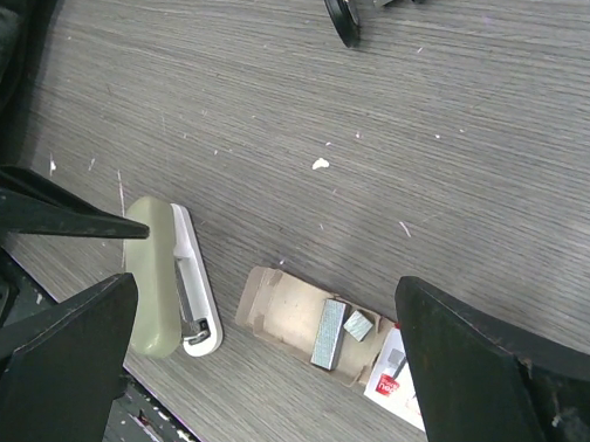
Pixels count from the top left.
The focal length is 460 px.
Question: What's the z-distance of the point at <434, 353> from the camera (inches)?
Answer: ~4.6 in.

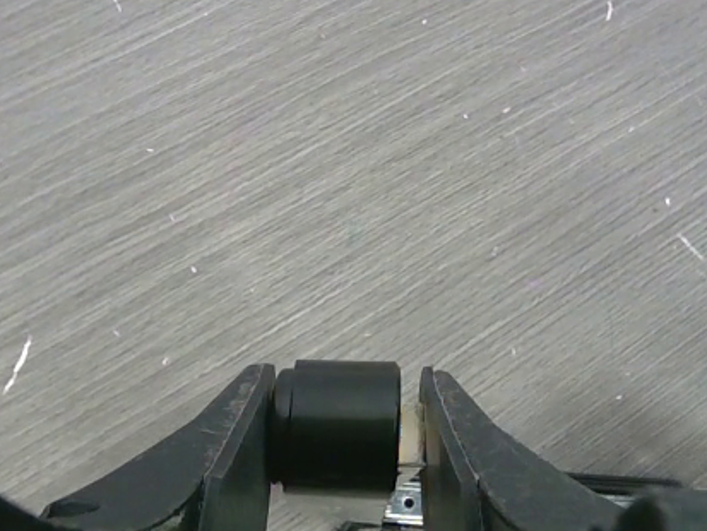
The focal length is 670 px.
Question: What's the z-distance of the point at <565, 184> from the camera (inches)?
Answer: ~13.0 in.

